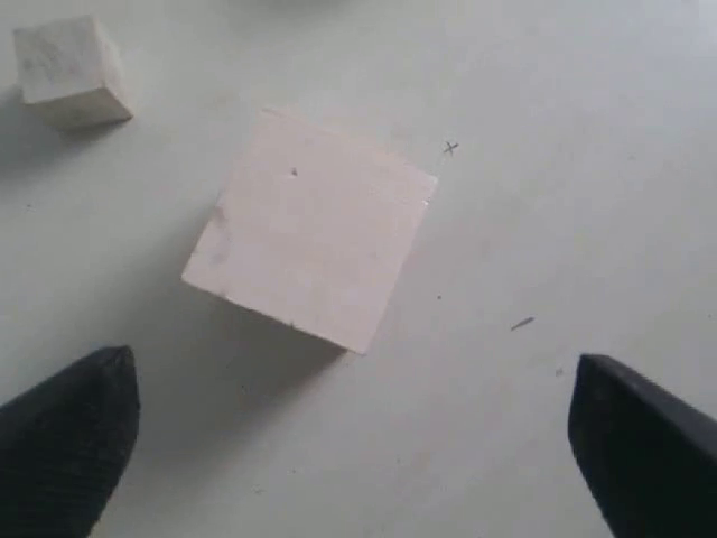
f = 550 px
Now determine: the surface at (x=280, y=38) or the surface at (x=319, y=260), which is farther from the camera?
Answer:
The surface at (x=280, y=38)
Depth to the surface at (x=259, y=433), please.
Answer:
About 28.8 centimeters
which one closer to camera, the surface at (x=298, y=299) or the surface at (x=570, y=287)?
Answer:
The surface at (x=298, y=299)
So how far away from us is the surface at (x=624, y=119) in this picture?
Answer:
About 32.3 centimeters
In this image, is the surface at (x=207, y=485) over 70 centimeters away from the camera? Yes or no?
Answer:
No
dist the surface at (x=570, y=287) to the surface at (x=298, y=299)?
Answer:
About 16.8 centimeters
